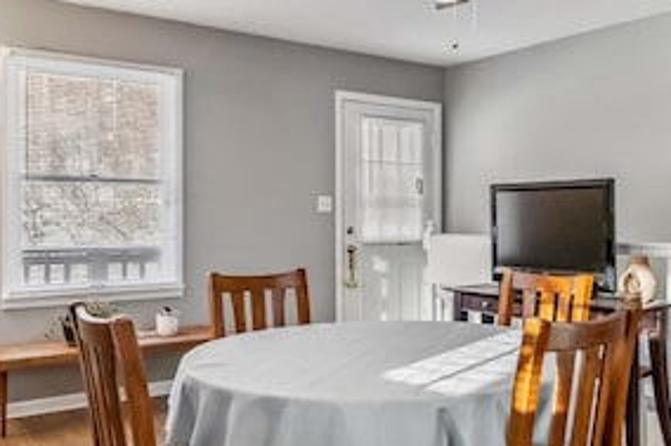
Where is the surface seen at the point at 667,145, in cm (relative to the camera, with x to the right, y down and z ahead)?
(211, -49, 446)

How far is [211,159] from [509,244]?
214cm

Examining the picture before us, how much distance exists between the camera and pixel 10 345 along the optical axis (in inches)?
173

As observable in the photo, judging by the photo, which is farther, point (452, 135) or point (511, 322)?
point (452, 135)

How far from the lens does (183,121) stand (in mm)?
4953

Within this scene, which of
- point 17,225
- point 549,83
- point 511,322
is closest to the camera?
point 511,322

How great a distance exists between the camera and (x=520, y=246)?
4017mm

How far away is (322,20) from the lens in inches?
189

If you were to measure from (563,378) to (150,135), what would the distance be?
148 inches

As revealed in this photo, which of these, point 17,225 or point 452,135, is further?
point 452,135

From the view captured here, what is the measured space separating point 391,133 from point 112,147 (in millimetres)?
2198

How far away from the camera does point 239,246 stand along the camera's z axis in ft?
17.0

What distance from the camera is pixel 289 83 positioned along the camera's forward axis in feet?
17.7

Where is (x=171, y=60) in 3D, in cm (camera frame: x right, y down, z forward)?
(-104, -105, 492)

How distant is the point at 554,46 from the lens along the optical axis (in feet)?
17.1

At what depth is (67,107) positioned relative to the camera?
15.1ft

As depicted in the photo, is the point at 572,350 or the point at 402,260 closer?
the point at 572,350

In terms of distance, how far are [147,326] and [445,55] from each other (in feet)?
9.97

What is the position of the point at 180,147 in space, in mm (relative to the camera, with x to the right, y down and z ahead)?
(-994, -486, 4934)

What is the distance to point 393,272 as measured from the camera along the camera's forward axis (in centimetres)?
586

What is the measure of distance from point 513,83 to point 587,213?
2180mm

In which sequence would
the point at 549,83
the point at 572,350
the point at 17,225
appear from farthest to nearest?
the point at 549,83 > the point at 17,225 > the point at 572,350

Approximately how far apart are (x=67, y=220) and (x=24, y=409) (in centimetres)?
114
